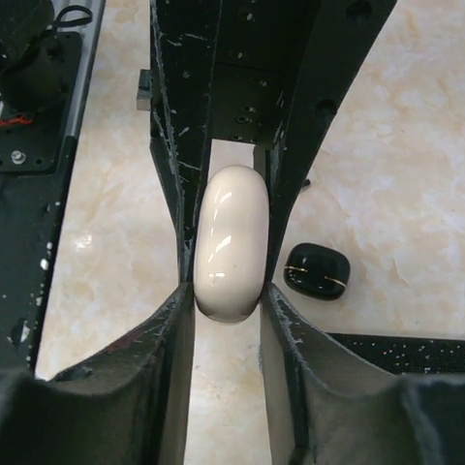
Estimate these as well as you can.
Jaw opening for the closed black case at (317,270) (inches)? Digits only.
2.1
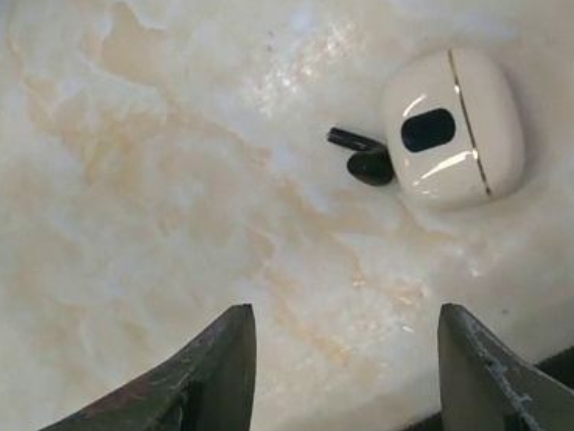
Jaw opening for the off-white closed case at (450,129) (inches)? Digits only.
1.7
